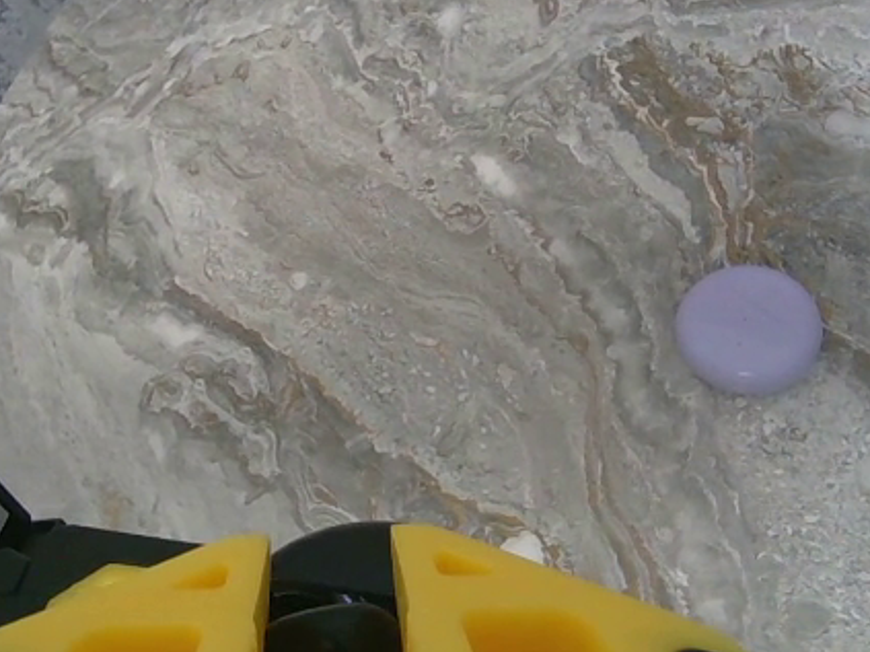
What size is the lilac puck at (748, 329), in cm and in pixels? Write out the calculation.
Physical size ≈ 4.8 cm
Opposite edges: (748, 266), (748, 393)
Size in pixels = 393 − 266 = 127 px
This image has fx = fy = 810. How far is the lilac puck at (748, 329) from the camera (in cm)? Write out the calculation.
Distance from the camera = focal length × physical size / size in pixels = 810 × 4.8 / 127 = 30.6 cm
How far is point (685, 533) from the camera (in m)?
0.294
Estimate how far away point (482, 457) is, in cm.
34.2
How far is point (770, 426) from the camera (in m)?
0.295
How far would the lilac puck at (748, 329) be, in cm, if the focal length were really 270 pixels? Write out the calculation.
Distance from the camera = focal length × physical size / size in pixels = 270 × 4.8 / 127 = 10.2 cm
